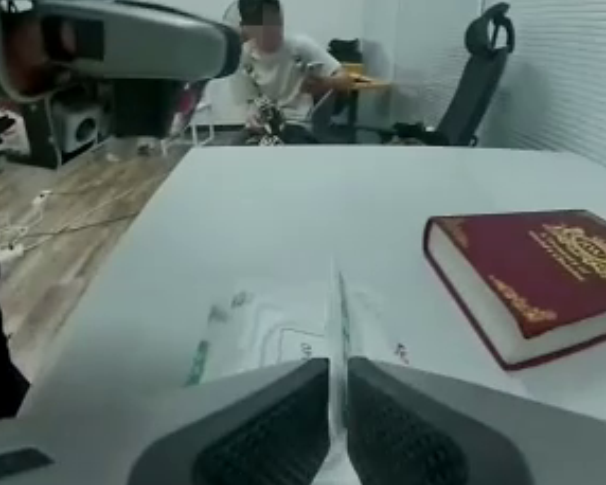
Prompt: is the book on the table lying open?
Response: no, the book on the table is closed.

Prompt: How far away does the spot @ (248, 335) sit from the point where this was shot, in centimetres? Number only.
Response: 23.8

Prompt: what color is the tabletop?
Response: white

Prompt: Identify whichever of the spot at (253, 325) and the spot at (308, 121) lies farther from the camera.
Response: spot at (308, 121)

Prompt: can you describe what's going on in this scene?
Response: a gripper is at a table, with its jaws around the edge of a thin, pale item that has some green markings. a thick dark red book with gold decoration lies off to the right. behind the table there's a seated person, an office chair and a wood-look floor with some cables on it.

